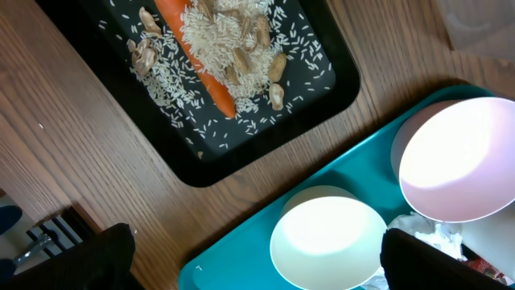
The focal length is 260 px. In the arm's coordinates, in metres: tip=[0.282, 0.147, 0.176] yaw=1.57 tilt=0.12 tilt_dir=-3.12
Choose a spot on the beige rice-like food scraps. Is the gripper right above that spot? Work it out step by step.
Beige rice-like food scraps: pixel (233, 32)
Spot straight below the gripper: (258, 119)
Gap right in the picture: about -0.021 m
Gap up in the picture: about 0.080 m
Picture right, in the arm's axes = (cos(yaw), sin(yaw)) = (cos(1.57), sin(1.57)) = (0.001, 1.000)
Picture up, in the arm's axes = (-sin(yaw), cos(yaw)) = (-1.000, 0.001)
Move = gap right * picture right + gap up * picture up = -0.021 * (0.001, 1.000) + 0.080 * (-1.000, 0.001) = (-0.080, -0.021) m
Goal = tip + move = (0.282, 0.147) + (-0.080, -0.021) = (0.202, 0.126) m
Distance to move = sqrt((-0.080)^2 + (-0.021)^2) = 0.083 m
Lined up (within 0.02 m)? 0.083 >= 0.02, so no
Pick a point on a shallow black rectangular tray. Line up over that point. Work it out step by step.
Shallow black rectangular tray: pixel (323, 96)
Spot straight below the gripper: (258, 119)
Gap right in the picture: about 0.063 m
Gap up in the picture: about 0.024 m
Picture right, in the arm's axes = (cos(yaw), sin(yaw)) = (cos(1.57), sin(1.57)) = (0.001, 1.000)
Picture up, in the arm's axes = (-sin(yaw), cos(yaw)) = (-1.000, 0.001)
Move = gap right * picture right + gap up * picture up = 0.063 * (0.001, 1.000) + 0.024 * (-1.000, 0.001) = (-0.024, 0.063) m
Goal = tip + move = (0.282, 0.147) + (-0.024, 0.063) = (0.258, 0.210) m
Distance to move = sqrt((-0.024)^2 + 0.063^2) = 0.067 m
Lined up before the move (within 0.02 m)? 0.067 >= 0.02, so no
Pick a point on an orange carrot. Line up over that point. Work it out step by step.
Orange carrot: pixel (198, 65)
Spot straight below the gripper: (258, 119)
Gap right in the picture: about -0.052 m
Gap up in the picture: about 0.053 m
Picture right, in the arm's axes = (cos(yaw), sin(yaw)) = (cos(1.57), sin(1.57)) = (0.001, 1.000)
Picture up, in the arm's axes = (-sin(yaw), cos(yaw)) = (-1.000, 0.001)
Move = gap right * picture right + gap up * picture up = -0.052 * (0.001, 1.000) + 0.053 * (-1.000, 0.001) = (-0.053, -0.052) m
Goal = tip + move = (0.282, 0.147) + (-0.053, -0.052) = (0.229, 0.095) m
Distance to move = sqrt((-0.053)^2 + (-0.052)^2) = 0.074 m
Lined up before the move (within 0.02 m)? 0.074 >= 0.02, so no
